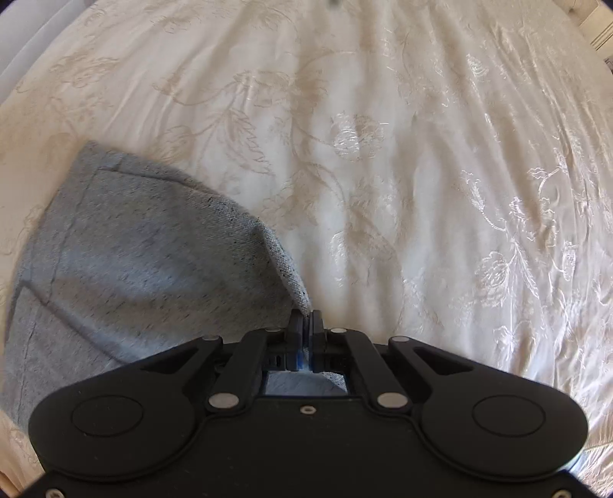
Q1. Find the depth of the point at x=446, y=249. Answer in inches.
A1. approx. 8.4 inches

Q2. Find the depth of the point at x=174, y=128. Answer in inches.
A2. approx. 8.6 inches

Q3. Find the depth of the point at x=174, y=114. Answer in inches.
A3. approx. 8.7 inches

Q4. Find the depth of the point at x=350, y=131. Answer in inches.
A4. approx. 9.1 inches

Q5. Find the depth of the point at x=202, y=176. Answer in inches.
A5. approx. 8.4 inches

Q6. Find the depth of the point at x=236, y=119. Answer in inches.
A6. approx. 8.9 inches

